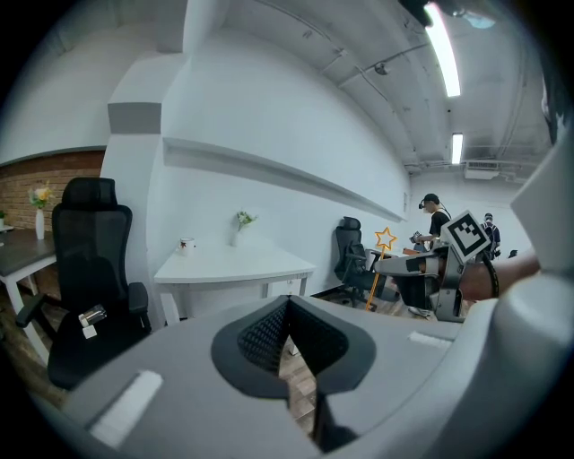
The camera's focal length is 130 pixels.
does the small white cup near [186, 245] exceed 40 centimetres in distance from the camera Yep.
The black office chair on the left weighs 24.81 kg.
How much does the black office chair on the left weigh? It weighs 24.81 kg.
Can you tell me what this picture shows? It shows a wide fisheye view of a bright indoor room with white walls, tables with flowers, black office chairs and a couple of people in the background, with a gripper in the foreground.
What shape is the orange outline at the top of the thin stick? It is shaped like a star.
